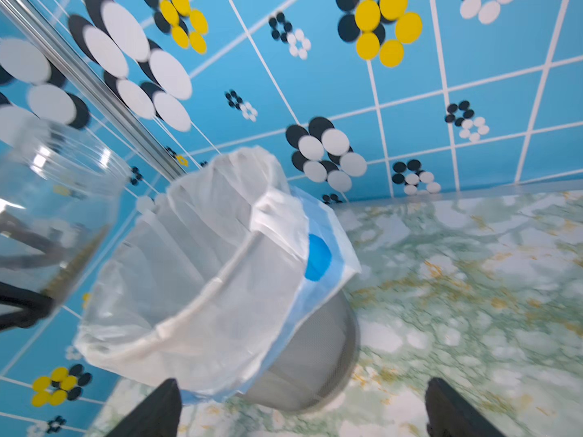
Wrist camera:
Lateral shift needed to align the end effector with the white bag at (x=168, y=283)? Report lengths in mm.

173 millimeters to the left to line up with the white bag at (x=168, y=283).

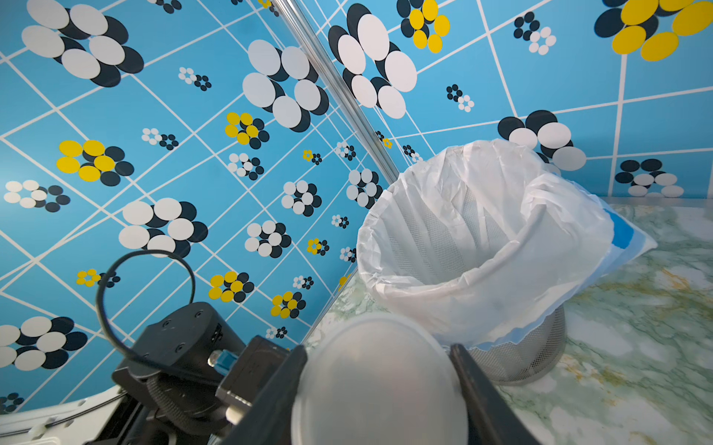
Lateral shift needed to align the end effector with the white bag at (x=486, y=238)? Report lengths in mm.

198 millimeters to the right to line up with the white bag at (x=486, y=238).

